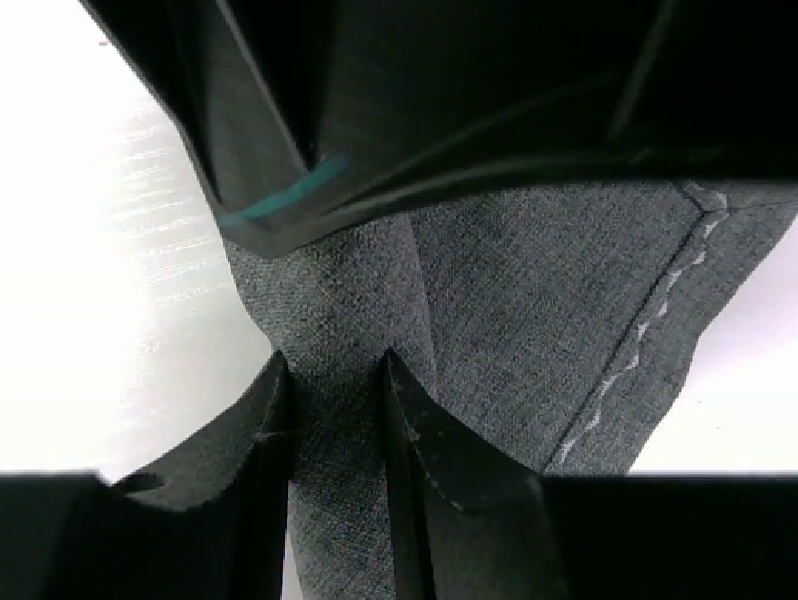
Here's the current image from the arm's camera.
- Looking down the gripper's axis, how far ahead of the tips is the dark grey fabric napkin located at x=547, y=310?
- 2.7 cm
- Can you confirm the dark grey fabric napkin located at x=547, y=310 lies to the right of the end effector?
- yep
